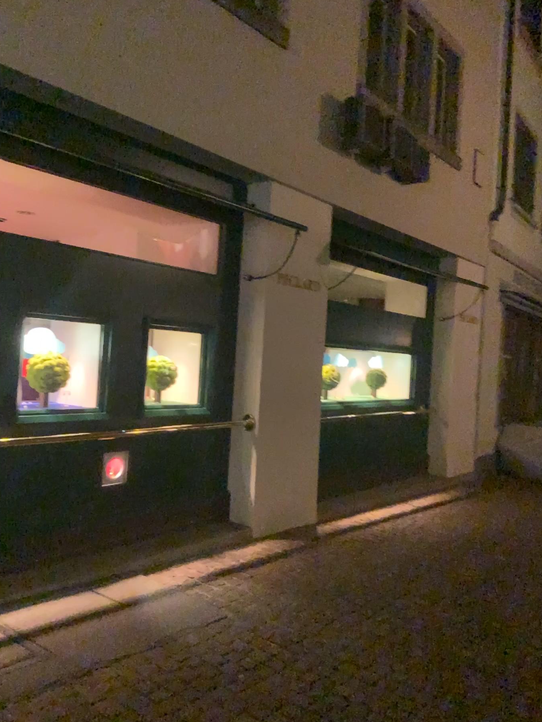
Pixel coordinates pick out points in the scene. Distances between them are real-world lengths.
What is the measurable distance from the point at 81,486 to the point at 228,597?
1.28m

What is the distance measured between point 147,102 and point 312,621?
3556 millimetres

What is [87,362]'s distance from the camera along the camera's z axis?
186 inches

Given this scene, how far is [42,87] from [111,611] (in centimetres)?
309

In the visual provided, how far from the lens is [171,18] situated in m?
4.50

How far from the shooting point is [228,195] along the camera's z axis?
467 cm

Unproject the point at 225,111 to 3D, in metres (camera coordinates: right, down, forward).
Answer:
(-0.35, -1.93, 4.89)

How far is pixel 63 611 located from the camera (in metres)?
3.67

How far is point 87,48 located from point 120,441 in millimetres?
2664

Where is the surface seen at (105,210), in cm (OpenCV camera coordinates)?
(-124, -113, 477)

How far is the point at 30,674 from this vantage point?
9.81ft

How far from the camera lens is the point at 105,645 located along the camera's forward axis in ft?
11.1

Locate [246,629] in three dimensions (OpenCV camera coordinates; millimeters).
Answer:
(-140, 1556, 3742)

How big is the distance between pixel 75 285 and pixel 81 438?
1056mm

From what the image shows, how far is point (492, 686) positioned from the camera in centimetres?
334

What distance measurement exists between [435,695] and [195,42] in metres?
4.49

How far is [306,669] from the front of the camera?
3352mm

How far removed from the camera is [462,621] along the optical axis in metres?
4.17
